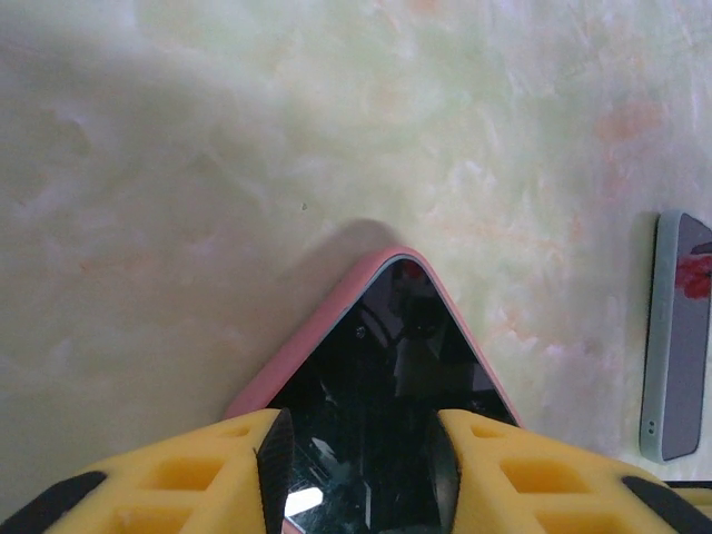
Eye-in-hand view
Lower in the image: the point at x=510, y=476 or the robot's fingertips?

the point at x=510, y=476

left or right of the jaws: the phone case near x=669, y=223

right

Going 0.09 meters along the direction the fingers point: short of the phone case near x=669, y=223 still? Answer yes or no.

yes

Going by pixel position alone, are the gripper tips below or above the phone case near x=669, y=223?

below

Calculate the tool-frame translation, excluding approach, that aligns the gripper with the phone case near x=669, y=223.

0.181 meters right, 0.030 meters down

